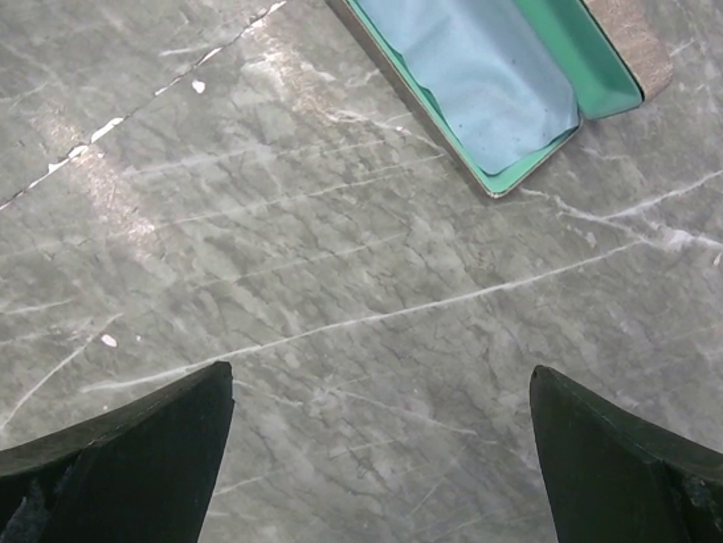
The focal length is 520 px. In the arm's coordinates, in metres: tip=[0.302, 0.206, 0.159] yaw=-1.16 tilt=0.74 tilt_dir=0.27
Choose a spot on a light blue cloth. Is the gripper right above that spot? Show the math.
Light blue cloth: pixel (472, 49)
Spot straight below the gripper: (359, 306)
Gap right in the image ≈ 0.059 m
Gap up in the image ≈ 0.136 m
Image right, in the arm's axes = (cos(yaw), sin(yaw)) = (cos(-1.16), sin(-1.16)) = (0.399, -0.917)
Image up, in the arm's axes = (-sin(yaw), cos(yaw)) = (0.917, 0.399)
Move = gap right × image right + gap up × image up = 0.059 × (0.399, -0.917) + 0.136 × (0.917, 0.399) = (0.148, 0.000) m
Goal = tip + move = (0.302, 0.206) + (0.148, 0.000) = (0.450, 0.206) m
Distance to move = √(0.148² + 0.000²) = 0.148 m
Lined up (within 0.02 m)? 0.148 ≥ 0.02, so no
